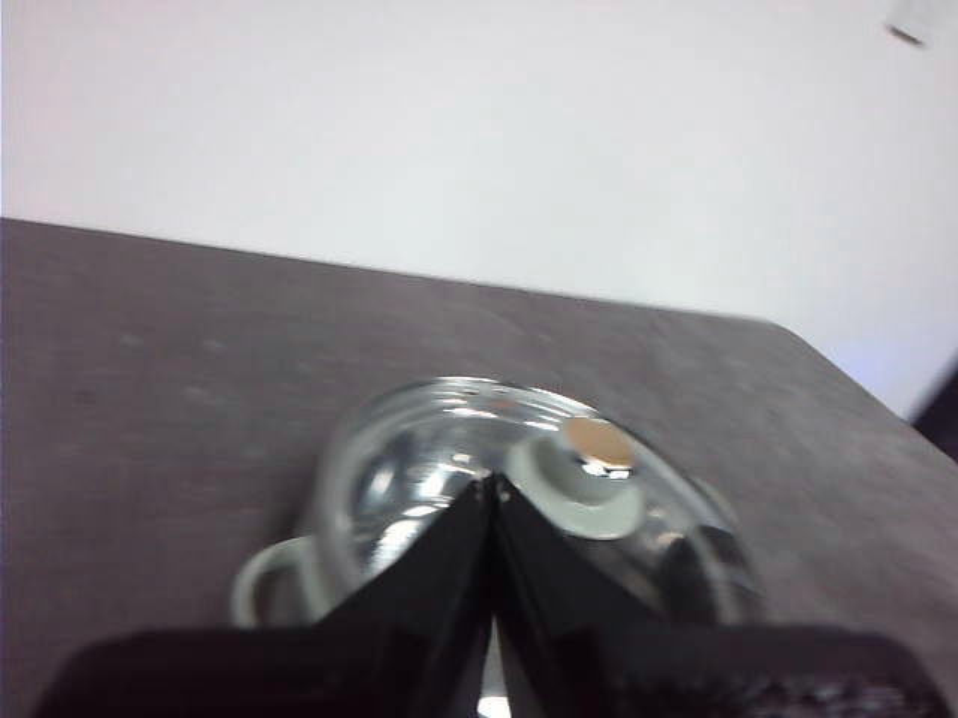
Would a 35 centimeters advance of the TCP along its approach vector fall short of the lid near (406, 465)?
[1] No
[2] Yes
1
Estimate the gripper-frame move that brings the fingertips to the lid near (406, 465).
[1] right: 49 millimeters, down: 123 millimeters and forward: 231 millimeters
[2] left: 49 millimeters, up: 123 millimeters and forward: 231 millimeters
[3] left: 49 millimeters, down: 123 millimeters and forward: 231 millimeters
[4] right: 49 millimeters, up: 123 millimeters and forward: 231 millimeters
3
